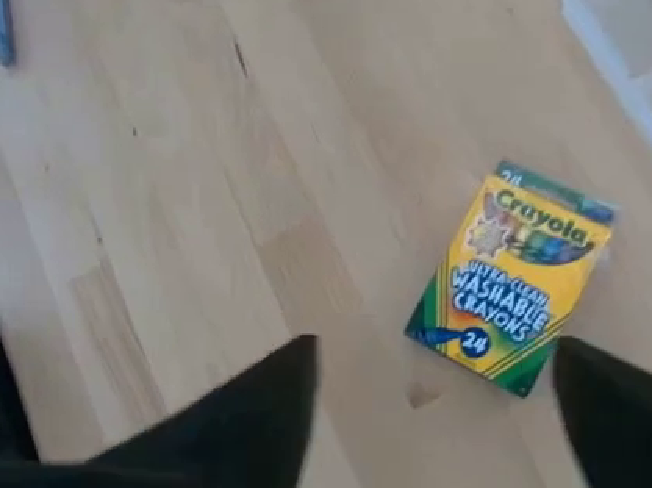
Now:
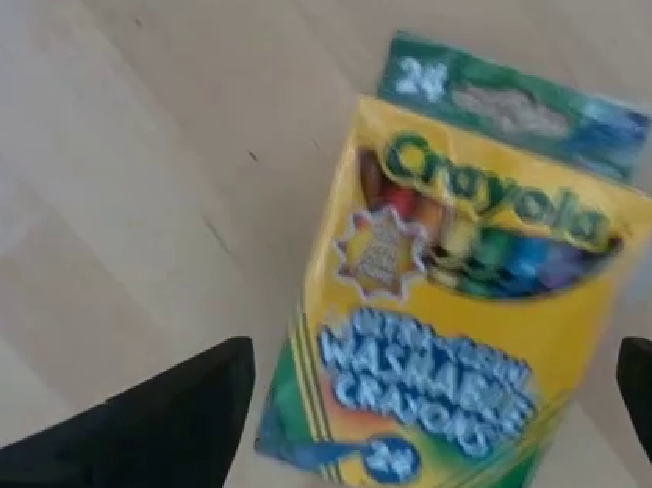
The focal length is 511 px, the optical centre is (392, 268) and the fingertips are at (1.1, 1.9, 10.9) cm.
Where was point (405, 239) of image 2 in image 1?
[499, 232]
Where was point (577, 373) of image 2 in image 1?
[571, 303]
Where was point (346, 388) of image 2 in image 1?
[460, 299]
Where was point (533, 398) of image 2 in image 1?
[549, 313]
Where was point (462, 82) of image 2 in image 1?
[529, 183]
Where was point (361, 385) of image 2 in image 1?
[468, 298]
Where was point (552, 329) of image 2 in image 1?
[561, 280]
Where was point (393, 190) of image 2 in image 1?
[497, 211]
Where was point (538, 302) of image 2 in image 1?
[555, 266]
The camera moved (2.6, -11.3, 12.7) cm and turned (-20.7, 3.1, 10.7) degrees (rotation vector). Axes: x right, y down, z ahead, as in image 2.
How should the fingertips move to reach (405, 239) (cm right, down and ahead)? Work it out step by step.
In image 1: (499, 232)
Lens distortion: small
Without the rotation = (499, 232) rotated by (20.7, -3.1, -10.7) degrees = (452, 16)
Shift in y = 16 − 239 = -223 px
Pixels from centre = 16 − 268 = -252 px
Depth = (focal length × move down − pixels from centre × move ahead) ÷ shift = (511 × (-11.3) − (-252) × 12.7) ÷ (-223) = (-5774.3 − (-3200.4)) ÷ (-223) = -2573.9 ÷ (-223) = 11.5 cm
Right of the camera = (x − centre x) × depth ÷ focal length = (405 − 392) × 11.5 ÷ 511 = 0.3 cm
Down from the camera = (y − centre y) × depth ÷ focal length = (239 − 268) × 11.5 ÷ 511 = -0.7 cm
Offset = (right, down, depth) − fingertips = (0.3, -0.7, 11.5) − (1.1, 1.9, 10.9) = (-0.8, -2.6, 0.6) cm
Between the fingers? no
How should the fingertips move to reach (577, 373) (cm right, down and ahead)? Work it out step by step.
In image 1: (571, 303)
Lens distortion: small
Without the rotation = (571, 303) rotated by (20.7, -3.1, -10.7) degrees = (535, 83)
Shift in y = 83 − 373 = -290 px
Pixels from centre = 83 − 268 = -185 px
Depth = (focal length × move down − pixels from centre × move ahead) ÷ shift = (511 × (-11.3) − (-185) × 12.7) ÷ (-290) = (-5774.3 − (-2349.5)) ÷ (-290) = -3424.8 ÷ (-290) = 11.8 cm
Right of the camera = (x − centre x) × depth ÷ focal length = (577 − 392) × 11.8 ÷ 511 = 4.3 cm
Down from the camera = (y − centre y) × depth ÷ focal length = (373 − 268) × 11.8 ÷ 511 = 2.4 cm
Offset = (right, down, depth) − fingertips = (4.3, 2.4, 11.8) − (1.1, 1.9, 10.9) = (3.2, 0.5, 0.9) cm
Between the fingers? maybe
